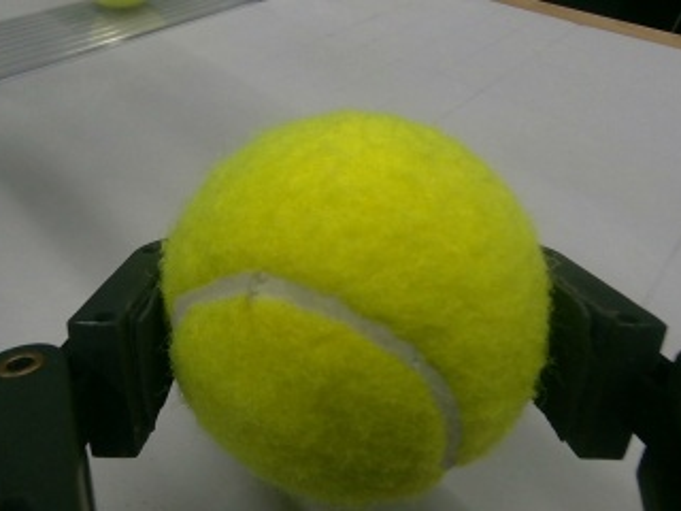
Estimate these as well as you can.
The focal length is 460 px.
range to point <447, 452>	0.062 m
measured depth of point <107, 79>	0.264 m
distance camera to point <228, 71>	0.280 m
